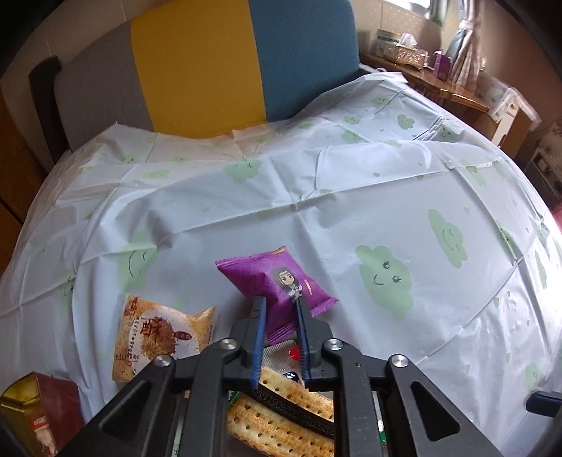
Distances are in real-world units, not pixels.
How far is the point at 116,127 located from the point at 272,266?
0.648m

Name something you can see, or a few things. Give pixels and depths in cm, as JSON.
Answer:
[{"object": "crackers", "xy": [281, 422], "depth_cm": 8.6}, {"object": "purple packet", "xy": [278, 281], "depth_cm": 12.3}, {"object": "cloth", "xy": [351, 197], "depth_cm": 19.6}]

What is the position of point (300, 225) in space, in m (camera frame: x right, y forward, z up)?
(0.018, 0.181, 0.016)

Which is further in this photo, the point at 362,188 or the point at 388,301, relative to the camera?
the point at 362,188

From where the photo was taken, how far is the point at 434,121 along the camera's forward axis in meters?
0.359

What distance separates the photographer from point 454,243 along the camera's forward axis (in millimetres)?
168

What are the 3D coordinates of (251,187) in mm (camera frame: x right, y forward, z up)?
(-27, 205, 56)

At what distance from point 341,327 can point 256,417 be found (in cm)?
8.2

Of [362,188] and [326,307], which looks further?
[362,188]

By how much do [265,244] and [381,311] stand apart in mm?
104

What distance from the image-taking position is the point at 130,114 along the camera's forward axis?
18.53 inches

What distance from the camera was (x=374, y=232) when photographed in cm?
17.7

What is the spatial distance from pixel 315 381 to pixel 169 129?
743mm

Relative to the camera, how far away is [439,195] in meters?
0.199

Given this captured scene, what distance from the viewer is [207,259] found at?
165 mm

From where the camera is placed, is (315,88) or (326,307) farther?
(315,88)

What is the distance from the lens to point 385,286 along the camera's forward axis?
5.98 inches

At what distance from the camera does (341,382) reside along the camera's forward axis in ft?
0.193
